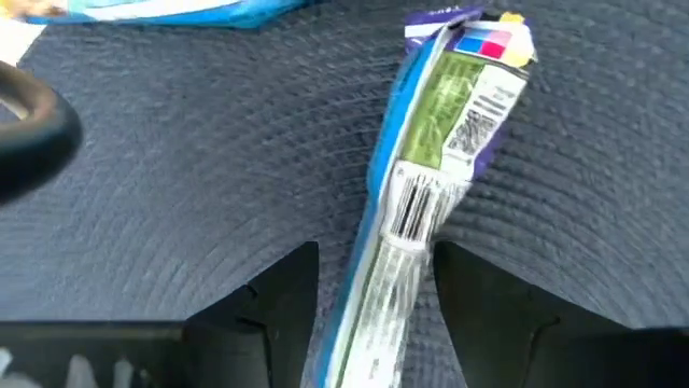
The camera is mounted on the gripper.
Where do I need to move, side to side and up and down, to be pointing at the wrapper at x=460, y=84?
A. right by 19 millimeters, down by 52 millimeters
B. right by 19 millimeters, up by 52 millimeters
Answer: B
